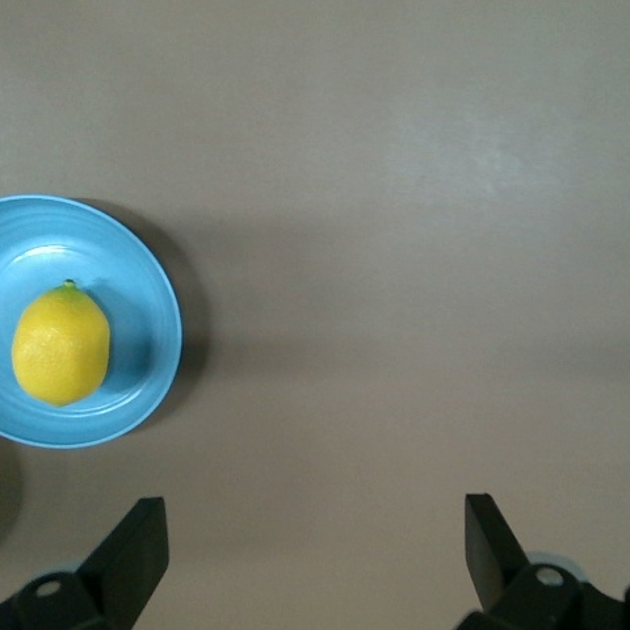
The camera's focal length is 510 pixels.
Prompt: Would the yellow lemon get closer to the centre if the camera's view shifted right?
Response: no

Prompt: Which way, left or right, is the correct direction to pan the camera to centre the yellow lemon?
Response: left

